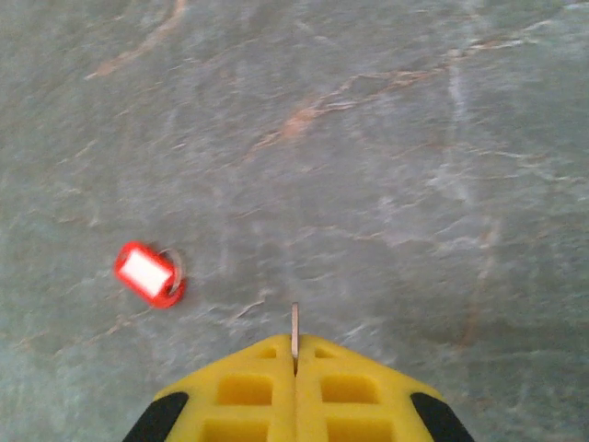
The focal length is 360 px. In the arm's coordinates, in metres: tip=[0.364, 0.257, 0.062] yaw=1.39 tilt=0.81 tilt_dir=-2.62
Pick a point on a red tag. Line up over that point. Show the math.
Red tag: pixel (144, 271)
Going straight down, the gripper lands at: (363, 330)
Error right in the image ≈ -0.118 m
Error up in the image ≈ 0.020 m
Image right, in the arm's axes = (cos(yaw), sin(yaw)) = (cos(1.39), sin(1.39)) = (0.180, 0.984)
Image up, in the arm's axes = (-sin(yaw), cos(yaw)) = (-0.984, 0.180)
Move = error right × image right + error up × image up = -0.118 × (0.180, 0.984) + 0.020 × (-0.984, 0.180) = (-0.041, -0.113) m
Target = tip + move = (0.364, 0.257) + (-0.041, -0.113) = (0.323, 0.144) m
Length of the move = √((-0.041)² + (-0.113)²) = 0.120 m
Already lined up (within 0.02 m)? 0.120 ≥ 0.02, so no
